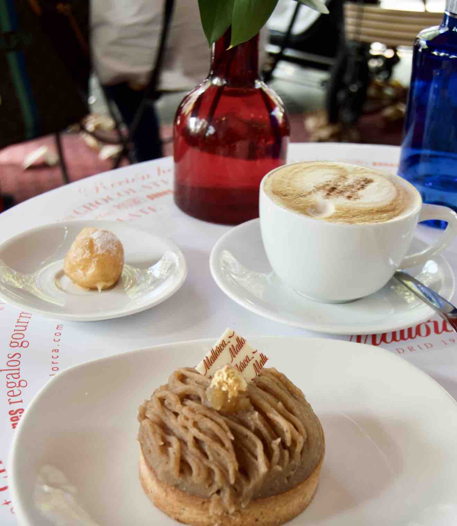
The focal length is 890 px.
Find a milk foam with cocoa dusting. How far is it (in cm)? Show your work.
Location: (340, 192)
Opposite edges: (265, 184), (418, 201)
Size in the image = sqrt((418 - 265)^2 + (201 - 184)^2) = 154 px
Physical size: about 9.1 cm
Depth = focal length * physical size / size in the image = 890 * 9.1 / 154 = 52.6 cm
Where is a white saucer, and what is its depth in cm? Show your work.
Location: (304, 313)
Opposite edges: (212, 271), (449, 299)
Size in the image = sqrt((449 - 212)^2 + (299 - 271)^2) = 239 px
Physical size: about 14.2 cm
Depth = focal length * physical size / size in the image = 890 * 14.2 / 239 = 52.9 cm
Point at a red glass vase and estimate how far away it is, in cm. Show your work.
Location: (228, 137)
Opposite edges: (213, 221), (244, 43)
Size in the image = sqrt((244 - 213)^2 + (221 - 43)^2) = 181 px
Physical size: about 12.3 cm
Depth = focal length * physical size / size in the image = 890 * 12.3 / 181 = 60.5 cm
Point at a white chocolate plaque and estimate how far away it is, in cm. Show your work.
Location: (232, 356)
Opposite edges: (205, 356), (267, 358)
Size in the image = sqrt((267 - 205)^2 + (358 - 356)^2) = 62 px
Physical size: about 3.0 cm
Depth = focal length * physical size / size in the image = 890 * 3.0 / 62 = 43.1 cm
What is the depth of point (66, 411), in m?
0.423
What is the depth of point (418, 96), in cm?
59.5
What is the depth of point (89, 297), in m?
0.527
